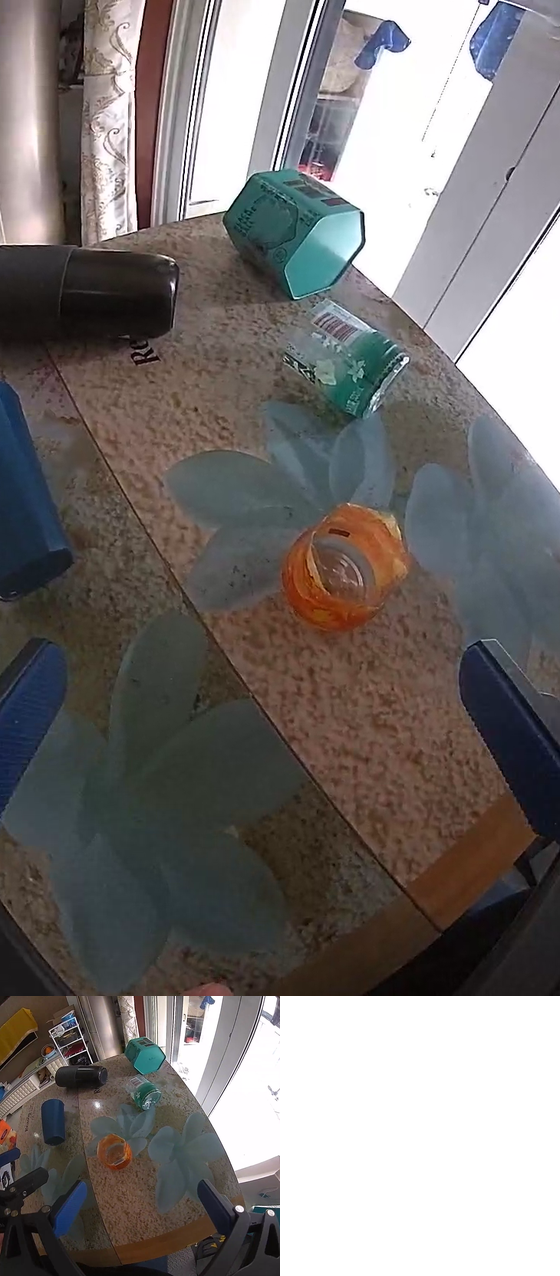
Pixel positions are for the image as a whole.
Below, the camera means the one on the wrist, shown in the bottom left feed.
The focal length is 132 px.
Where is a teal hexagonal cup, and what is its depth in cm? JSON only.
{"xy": [145, 1055], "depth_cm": 32.0}
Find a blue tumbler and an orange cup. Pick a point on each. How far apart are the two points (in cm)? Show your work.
Blue tumbler: at (52, 1124), depth ≈ 28.5 cm
Orange cup: at (114, 1154), depth ≈ 27.5 cm
Offset across the image ≈ 18.8 cm
Depth offset = 28.5 − 27.5 = 1.0 cm
Total distance = √(offset across the image² + depth offset²) = √(18.8² + 1.0²) = 18.8 cm
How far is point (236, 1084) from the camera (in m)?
0.492
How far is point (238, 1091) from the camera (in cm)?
50.8
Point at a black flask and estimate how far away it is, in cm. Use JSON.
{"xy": [81, 1077], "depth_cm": 33.5}
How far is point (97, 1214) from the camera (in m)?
0.257
